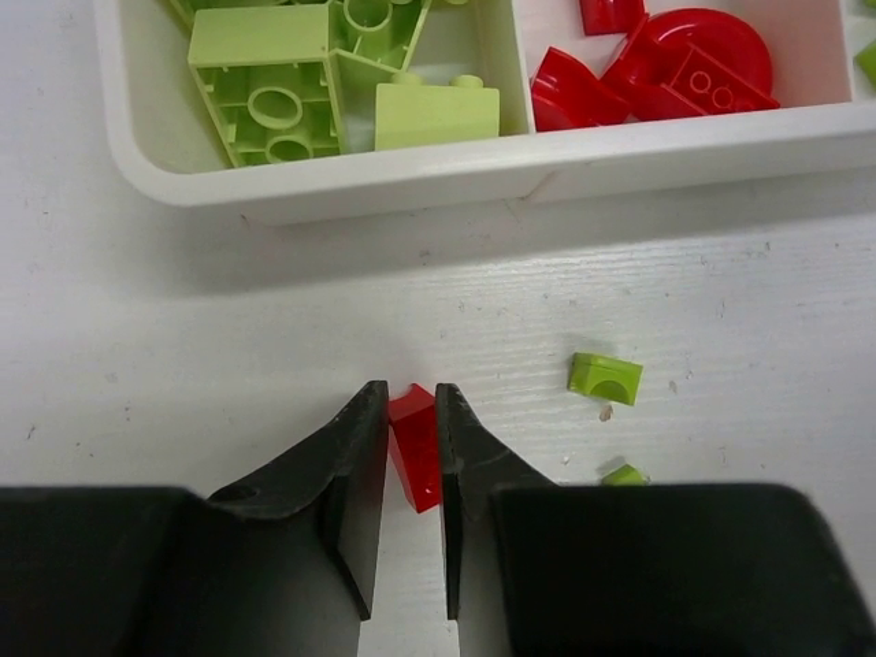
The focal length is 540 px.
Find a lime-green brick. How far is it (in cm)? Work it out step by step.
Position in the image: (418, 115)
Opposite edges: (375, 112), (498, 112)
Apparent size = 498 − 375 = 123 px
Real size ≈ 3.1 cm
Distance from the camera = focal length × real size / apparent size = 540 × 3.1 / 123 = 13.6 cm
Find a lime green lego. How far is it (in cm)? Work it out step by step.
Position in the image: (604, 377)
Opposite edges: (571, 370), (638, 385)
Apparent size = √((638 − 571)² + (385 − 370)²) = 69 px
Real size ≈ 2.1 cm
Distance from the camera = focal length × real size / apparent size = 540 × 2.1 / 69 = 16.4 cm
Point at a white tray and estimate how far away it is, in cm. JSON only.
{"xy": [497, 40], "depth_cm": 14.8}
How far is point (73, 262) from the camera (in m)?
0.163
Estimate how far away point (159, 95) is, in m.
0.117
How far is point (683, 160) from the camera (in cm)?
12.6
